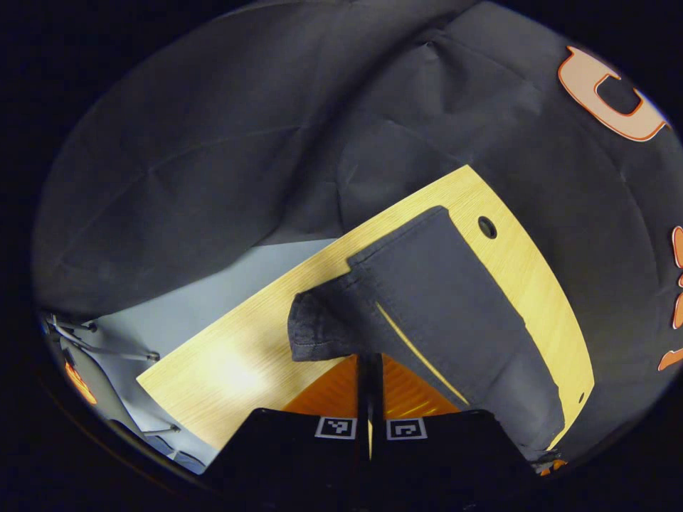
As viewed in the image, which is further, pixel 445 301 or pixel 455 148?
pixel 455 148

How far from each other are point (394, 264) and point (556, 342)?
0.513m

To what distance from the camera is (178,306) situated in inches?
36.21

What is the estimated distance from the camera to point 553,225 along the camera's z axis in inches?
14.36

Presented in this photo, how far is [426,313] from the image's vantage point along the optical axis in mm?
289

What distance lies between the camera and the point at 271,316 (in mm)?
258

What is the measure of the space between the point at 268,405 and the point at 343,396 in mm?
208

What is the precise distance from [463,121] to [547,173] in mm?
247

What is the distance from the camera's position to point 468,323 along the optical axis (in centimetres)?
29.3

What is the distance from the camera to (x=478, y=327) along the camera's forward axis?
0.294 m

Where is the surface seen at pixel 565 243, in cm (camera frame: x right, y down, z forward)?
(53.9, -4.1, 35.2)

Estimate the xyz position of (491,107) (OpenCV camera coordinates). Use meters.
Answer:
(0.318, -0.391, 0.322)

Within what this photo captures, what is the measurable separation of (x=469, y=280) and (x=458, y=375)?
0.174 metres

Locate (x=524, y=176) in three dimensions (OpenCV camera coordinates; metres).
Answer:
(0.414, -0.218, 0.370)

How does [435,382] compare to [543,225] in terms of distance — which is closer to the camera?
[435,382]

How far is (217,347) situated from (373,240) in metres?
0.270

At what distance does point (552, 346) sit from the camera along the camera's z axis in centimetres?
32.5

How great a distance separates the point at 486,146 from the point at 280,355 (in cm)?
62.4

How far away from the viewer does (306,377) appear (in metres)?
0.239

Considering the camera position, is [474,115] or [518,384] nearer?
[518,384]

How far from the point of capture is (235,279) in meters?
1.001
